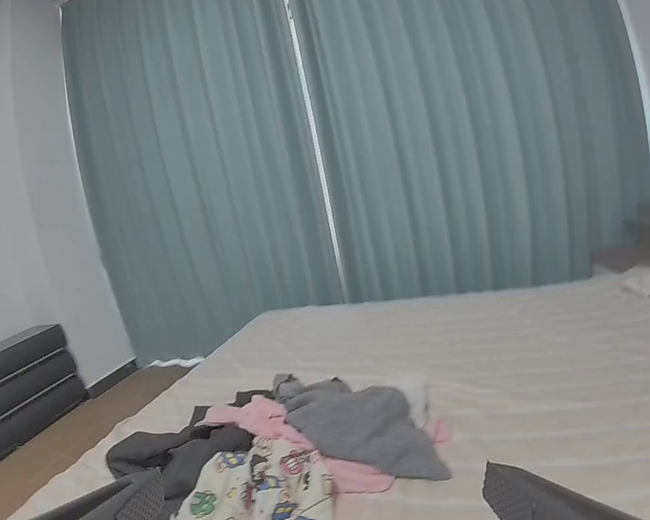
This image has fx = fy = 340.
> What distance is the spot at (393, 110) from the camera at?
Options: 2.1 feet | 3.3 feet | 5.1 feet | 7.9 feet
5.1 feet
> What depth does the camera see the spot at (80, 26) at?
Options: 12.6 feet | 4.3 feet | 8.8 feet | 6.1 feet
6.1 feet
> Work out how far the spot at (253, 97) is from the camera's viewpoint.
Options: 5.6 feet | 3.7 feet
5.6 feet
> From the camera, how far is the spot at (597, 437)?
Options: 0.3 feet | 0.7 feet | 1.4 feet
1.4 feet
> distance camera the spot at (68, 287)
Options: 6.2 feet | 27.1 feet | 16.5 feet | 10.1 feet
6.2 feet
